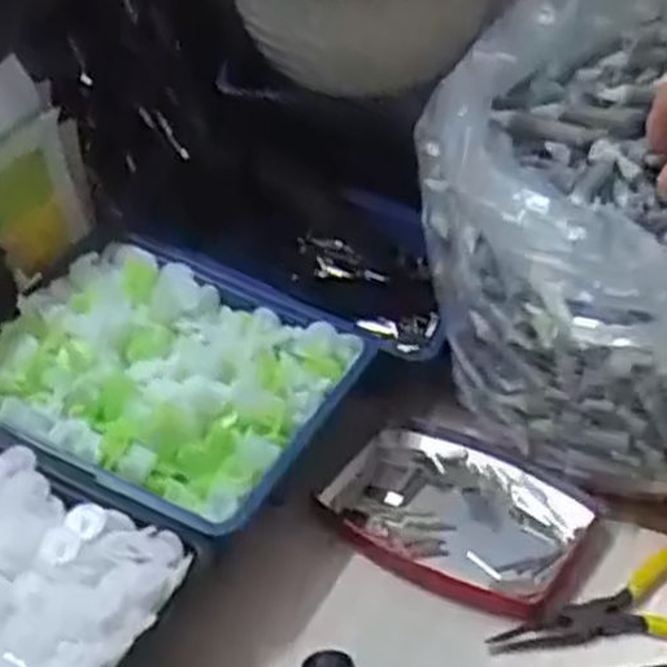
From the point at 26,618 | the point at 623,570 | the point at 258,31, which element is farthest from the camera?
the point at 258,31

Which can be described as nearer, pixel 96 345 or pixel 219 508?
pixel 219 508

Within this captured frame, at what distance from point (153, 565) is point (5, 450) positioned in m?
0.088

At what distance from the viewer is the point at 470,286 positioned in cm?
46.9

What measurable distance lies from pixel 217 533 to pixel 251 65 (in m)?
0.290

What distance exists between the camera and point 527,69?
50.8cm

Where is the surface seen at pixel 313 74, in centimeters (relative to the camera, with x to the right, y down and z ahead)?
(-1.1, -14.2, 57.3)

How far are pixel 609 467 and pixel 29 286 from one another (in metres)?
0.291

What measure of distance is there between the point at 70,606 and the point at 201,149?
26.7 cm

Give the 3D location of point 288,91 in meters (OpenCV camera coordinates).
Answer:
(-0.025, -0.137, 0.592)

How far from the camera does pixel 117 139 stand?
55.6cm

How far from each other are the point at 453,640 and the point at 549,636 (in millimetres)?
40

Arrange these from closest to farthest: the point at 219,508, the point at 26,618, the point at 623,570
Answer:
the point at 26,618 < the point at 219,508 < the point at 623,570

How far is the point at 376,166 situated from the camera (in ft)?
1.995

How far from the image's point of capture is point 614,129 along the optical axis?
51.8 centimetres

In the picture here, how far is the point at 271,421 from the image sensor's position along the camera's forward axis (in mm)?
466

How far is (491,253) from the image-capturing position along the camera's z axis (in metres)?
0.449

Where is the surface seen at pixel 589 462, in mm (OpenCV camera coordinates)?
(117, 59, 468)

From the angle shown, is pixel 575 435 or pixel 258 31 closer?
pixel 575 435

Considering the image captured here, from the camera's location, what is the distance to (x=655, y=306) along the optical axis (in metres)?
0.394

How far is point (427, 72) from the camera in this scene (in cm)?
53.8

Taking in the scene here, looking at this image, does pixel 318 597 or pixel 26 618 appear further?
pixel 318 597

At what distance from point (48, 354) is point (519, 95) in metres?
0.259
